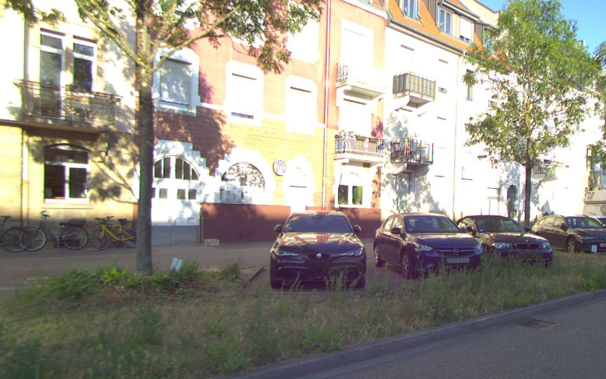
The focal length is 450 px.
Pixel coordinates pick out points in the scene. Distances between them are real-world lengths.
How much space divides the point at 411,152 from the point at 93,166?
15.1 m

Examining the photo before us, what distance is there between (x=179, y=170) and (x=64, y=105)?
18.1 ft

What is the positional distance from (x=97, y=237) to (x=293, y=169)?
27.0 feet

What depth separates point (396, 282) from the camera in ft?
29.0

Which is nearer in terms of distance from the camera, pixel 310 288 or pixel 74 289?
pixel 74 289

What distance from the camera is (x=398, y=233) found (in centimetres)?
1051

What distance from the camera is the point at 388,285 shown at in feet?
25.3

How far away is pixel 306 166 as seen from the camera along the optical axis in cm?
2049

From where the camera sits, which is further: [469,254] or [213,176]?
[213,176]

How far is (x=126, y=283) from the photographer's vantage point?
7.15 meters

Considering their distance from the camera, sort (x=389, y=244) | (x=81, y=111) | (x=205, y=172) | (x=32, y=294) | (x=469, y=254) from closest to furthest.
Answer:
(x=32, y=294)
(x=469, y=254)
(x=389, y=244)
(x=81, y=111)
(x=205, y=172)

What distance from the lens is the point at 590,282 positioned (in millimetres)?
8526

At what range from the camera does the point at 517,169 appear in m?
30.7

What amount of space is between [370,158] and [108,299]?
53.4 feet

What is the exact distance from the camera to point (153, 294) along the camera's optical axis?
22.8ft

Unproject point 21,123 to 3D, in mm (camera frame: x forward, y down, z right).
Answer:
(14409, -1858, -8277)

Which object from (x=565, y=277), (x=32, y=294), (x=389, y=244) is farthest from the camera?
(x=389, y=244)

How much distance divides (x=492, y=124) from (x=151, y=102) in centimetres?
1343

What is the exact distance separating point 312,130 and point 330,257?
43.7 ft

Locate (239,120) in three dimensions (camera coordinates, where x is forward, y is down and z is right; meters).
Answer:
(18.68, -2.64, -2.48)

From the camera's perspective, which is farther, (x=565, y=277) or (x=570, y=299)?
(x=565, y=277)

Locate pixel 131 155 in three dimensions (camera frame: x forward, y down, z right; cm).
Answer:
(1639, -110, -588)

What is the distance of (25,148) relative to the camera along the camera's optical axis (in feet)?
47.6
